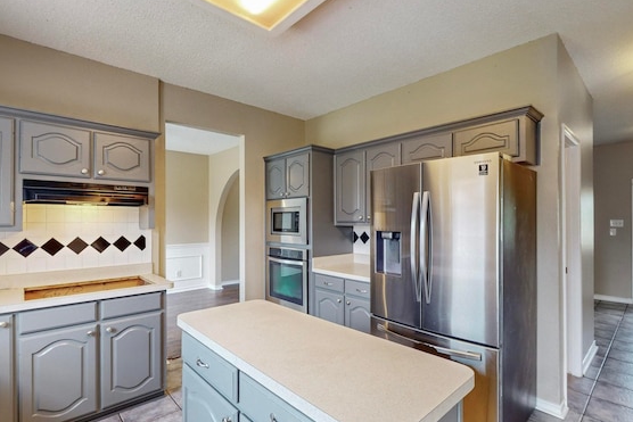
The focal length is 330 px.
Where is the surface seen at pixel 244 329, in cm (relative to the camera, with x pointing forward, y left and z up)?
(145, 32, -53)

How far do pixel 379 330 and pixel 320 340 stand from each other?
119 cm

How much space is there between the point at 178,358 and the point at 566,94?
4156 millimetres

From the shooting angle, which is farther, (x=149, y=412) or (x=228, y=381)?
(x=149, y=412)

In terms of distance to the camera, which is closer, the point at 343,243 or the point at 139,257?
the point at 139,257

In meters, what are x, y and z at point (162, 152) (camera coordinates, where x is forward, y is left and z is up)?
(3.13, 1.45, 0.54)

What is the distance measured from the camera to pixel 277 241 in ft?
12.2

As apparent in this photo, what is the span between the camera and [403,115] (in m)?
3.25

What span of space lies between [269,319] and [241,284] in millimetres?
2219

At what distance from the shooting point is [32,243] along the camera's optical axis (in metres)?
2.50

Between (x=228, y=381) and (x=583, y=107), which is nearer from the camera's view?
(x=228, y=381)

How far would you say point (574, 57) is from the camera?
2565mm

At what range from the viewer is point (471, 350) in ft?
6.20

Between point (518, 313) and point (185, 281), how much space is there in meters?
5.80

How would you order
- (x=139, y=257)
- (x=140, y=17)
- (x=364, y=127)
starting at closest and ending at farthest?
(x=140, y=17) → (x=139, y=257) → (x=364, y=127)

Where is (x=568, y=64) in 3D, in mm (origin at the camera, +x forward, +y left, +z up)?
(2515, -1982, 1151)

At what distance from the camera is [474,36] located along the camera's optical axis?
91.6 inches

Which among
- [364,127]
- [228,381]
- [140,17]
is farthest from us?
[364,127]

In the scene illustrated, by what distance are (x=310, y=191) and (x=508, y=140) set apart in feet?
5.97

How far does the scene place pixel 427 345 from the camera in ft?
6.76

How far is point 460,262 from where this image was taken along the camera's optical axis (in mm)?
1935

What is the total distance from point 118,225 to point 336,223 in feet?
6.68

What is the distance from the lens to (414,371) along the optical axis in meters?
1.07
